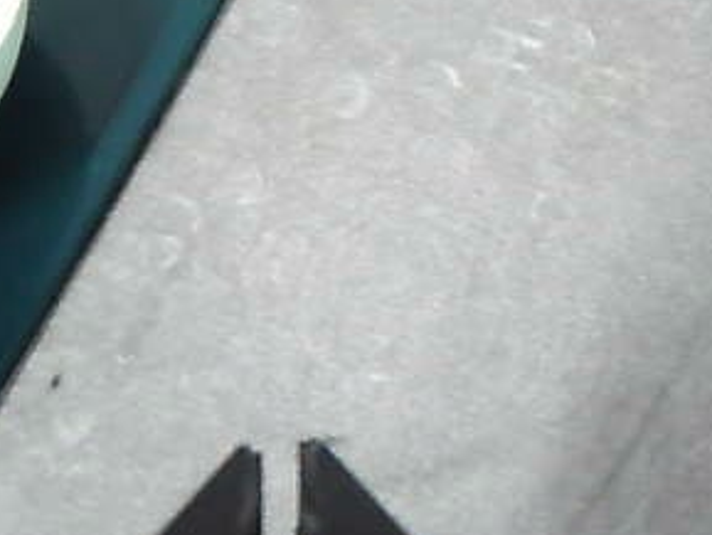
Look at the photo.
### Camera distance of point (x=673, y=314)?
A. 12.1 inches B. 7.5 inches C. 4.7 inches
A

### Camera distance of point (x=156, y=430)?
A. 41.8 inches B. 11.2 inches C. 17.4 inches D. 26.9 inches
B

### Camera distance of point (x=585, y=163)?
A. 28.0 inches B. 12.7 inches
B

### Camera distance of point (x=464, y=131)?
A. 21.5 inches B. 36.2 inches C. 12.8 inches D. 7.6 inches
C

### Camera distance of point (x=508, y=183)?
A. 12.6 inches B. 5.8 inches
A

### Camera distance of point (x=365, y=186)?
A. 12.4 inches B. 7.1 inches C. 21.6 inches
A

